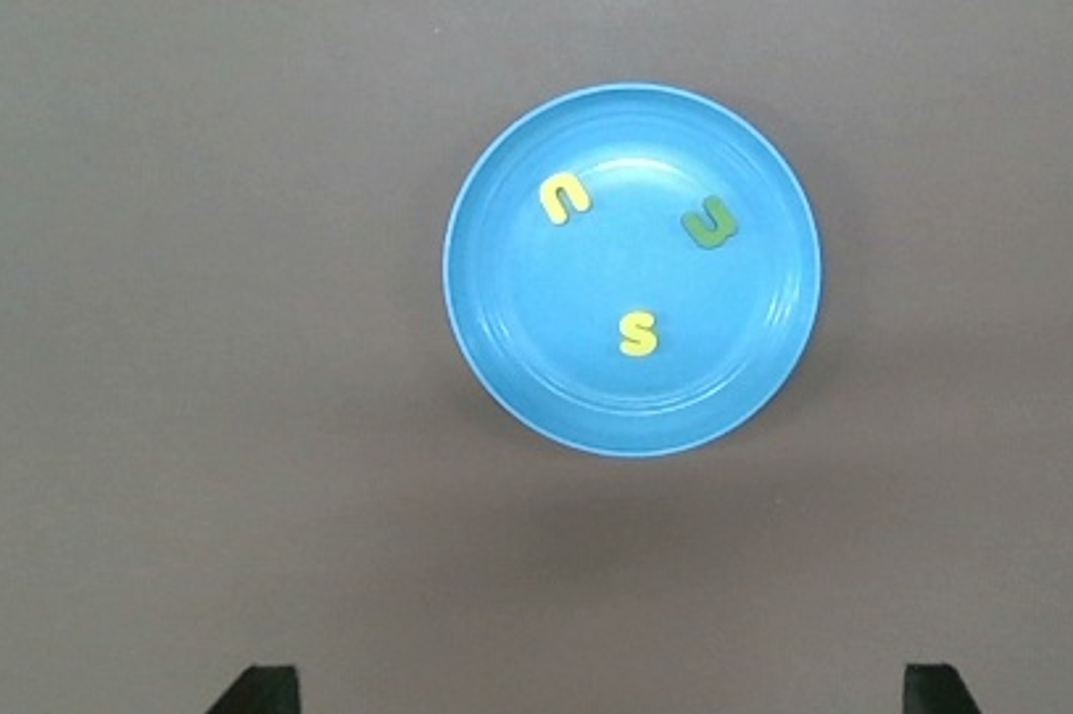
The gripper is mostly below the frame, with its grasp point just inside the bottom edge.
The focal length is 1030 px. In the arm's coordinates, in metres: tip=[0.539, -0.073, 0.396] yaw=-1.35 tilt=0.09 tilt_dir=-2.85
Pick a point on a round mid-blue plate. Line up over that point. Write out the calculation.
Round mid-blue plate: pixel (628, 238)
Spot straight below the gripper: (646, 285)
Gap right in the image ≈ -0.009 m
Gap up in the image ≈ 0.026 m
Image right, in the arm's axes = (cos(yaw), sin(yaw)) = (cos(-1.35), sin(-1.35)) = (0.219, -0.976)
Image up, in the arm's axes = (-sin(yaw), cos(yaw)) = (0.976, 0.219)
Move = gap right × image right + gap up × image up = -0.009 × (0.219, -0.976) + 0.026 × (0.976, 0.219) = (0.023, 0.014) m
New position = tip + move = (0.539, -0.073) + (0.023, 0.014) = (0.562, -0.059) m
Length of the move = √(0.023² + 0.014²) = 0.027 m
Lined up to begin with (within 0.02 m)? 0.027 ≥ 0.02, so no
